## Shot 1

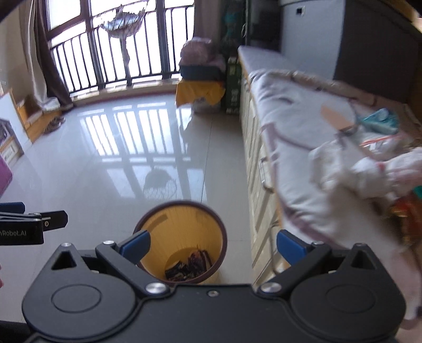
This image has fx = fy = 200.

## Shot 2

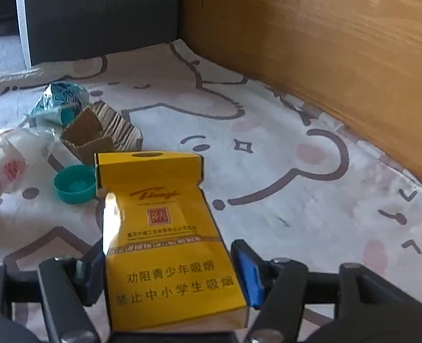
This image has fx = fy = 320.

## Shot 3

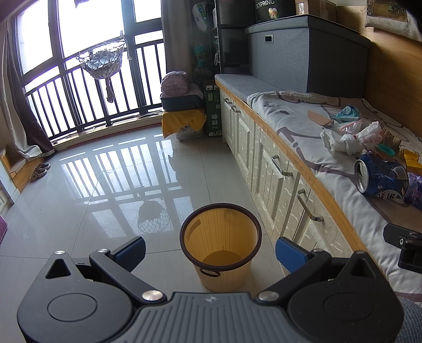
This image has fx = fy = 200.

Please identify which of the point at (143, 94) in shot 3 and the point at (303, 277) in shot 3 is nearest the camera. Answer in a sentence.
Of the point at (143, 94) in shot 3 and the point at (303, 277) in shot 3, the one in front from the camera's view is the point at (303, 277) in shot 3.
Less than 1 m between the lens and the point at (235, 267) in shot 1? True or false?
True
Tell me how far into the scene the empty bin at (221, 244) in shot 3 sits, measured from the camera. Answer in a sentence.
Measured from the camera, the empty bin at (221, 244) in shot 3 is 0.778 m away.
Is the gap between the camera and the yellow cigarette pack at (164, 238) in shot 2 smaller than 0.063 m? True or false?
False
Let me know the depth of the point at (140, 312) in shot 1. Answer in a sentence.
The distance between the lens and the point at (140, 312) in shot 1 is 0.044 m.
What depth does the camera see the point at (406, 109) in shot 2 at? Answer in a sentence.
The picture puts the point at (406, 109) in shot 2 at a depth of 0.354 m.
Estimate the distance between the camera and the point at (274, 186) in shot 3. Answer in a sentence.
The camera sees the point at (274, 186) in shot 3 at a depth of 0.641 m.
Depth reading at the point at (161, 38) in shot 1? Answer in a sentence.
The camera is separated from the point at (161, 38) in shot 1 by 1.456 m.
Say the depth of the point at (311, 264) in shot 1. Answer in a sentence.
The camera sees the point at (311, 264) in shot 1 at a depth of 0.068 m.
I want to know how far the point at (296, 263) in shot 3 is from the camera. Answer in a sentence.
In camera coordinates, the point at (296, 263) in shot 3 has a depth of 0.104 m.
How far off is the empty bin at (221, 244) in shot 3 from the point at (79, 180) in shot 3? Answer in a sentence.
The segment joining the point at (79, 180) in shot 3 and the empty bin at (221, 244) in shot 3 has a length of 1.275 m.
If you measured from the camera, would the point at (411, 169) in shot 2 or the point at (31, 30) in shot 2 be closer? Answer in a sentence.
Between the point at (411, 169) in shot 2 and the point at (31, 30) in shot 2, the one more in the foreground is the point at (411, 169) in shot 2.
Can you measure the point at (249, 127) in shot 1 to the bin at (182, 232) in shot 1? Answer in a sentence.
The distance from the point at (249, 127) in shot 1 to the bin at (182, 232) in shot 1 is 0.518 m.
